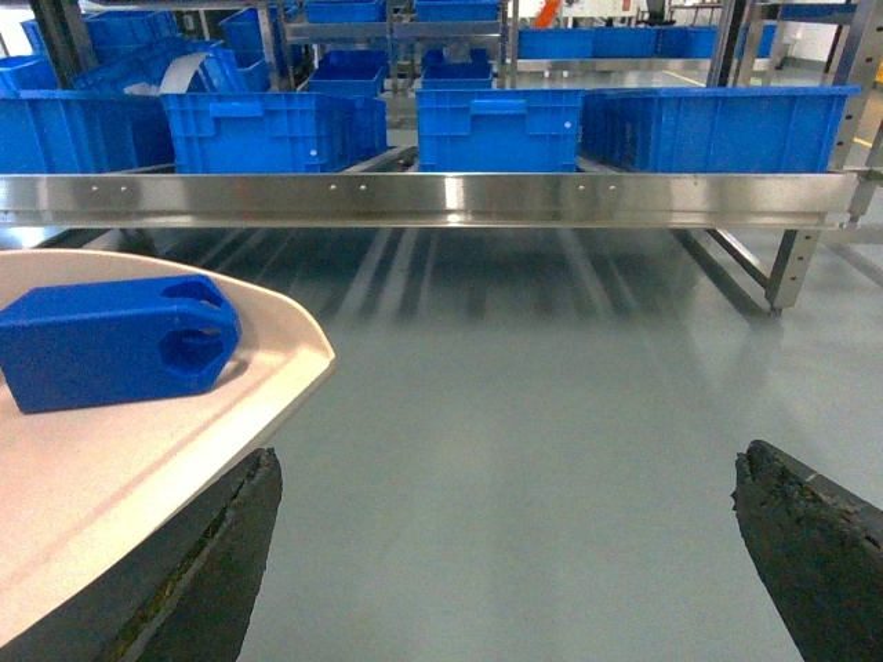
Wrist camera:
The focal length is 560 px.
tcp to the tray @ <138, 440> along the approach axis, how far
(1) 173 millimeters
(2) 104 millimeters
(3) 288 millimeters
(2)
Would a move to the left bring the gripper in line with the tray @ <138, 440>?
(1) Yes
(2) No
(1)
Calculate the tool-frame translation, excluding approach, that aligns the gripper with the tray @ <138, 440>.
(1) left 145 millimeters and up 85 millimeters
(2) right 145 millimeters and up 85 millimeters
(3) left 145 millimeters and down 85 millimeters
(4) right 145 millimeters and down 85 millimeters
(3)
